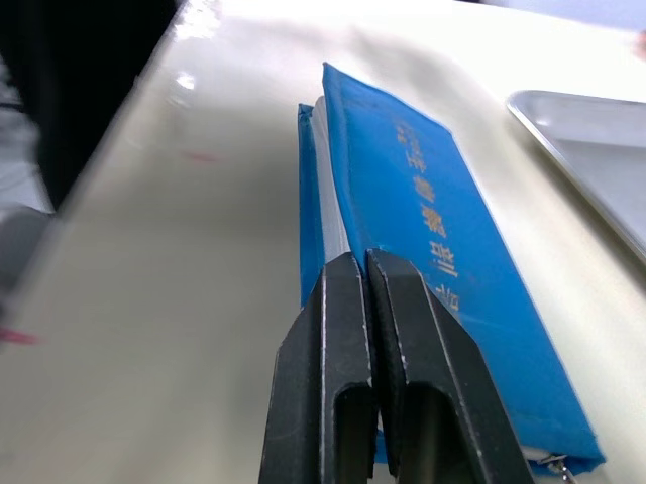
- the depth at the surface at (x=536, y=179)?
A. 24.5 cm B. 11.5 cm
- A
- How far does the surface at (x=265, y=19) lie from the point of view of this shot?
A. 62.8 cm B. 38.9 cm
- B
- How much more distant from the viewpoint is the surface at (x=407, y=80) than the surface at (x=313, y=313)?
A. 26.6 cm B. 12.7 cm C. 55.5 cm
- A
- depth check: the surface at (x=368, y=16) beyond the surface at (x=522, y=282)?
A. Yes B. No
- A
